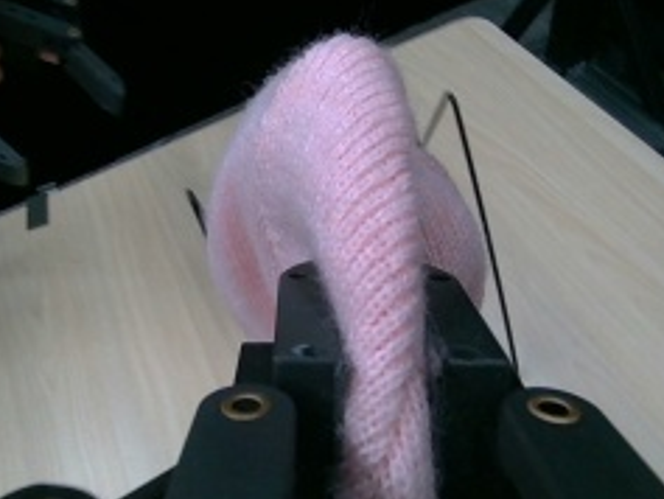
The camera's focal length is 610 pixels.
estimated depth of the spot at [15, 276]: 534 mm
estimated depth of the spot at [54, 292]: 517 mm
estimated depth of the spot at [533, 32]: 1678 mm
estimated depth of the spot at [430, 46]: 661 mm
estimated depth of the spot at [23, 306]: 513 mm
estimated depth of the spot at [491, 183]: 535 mm
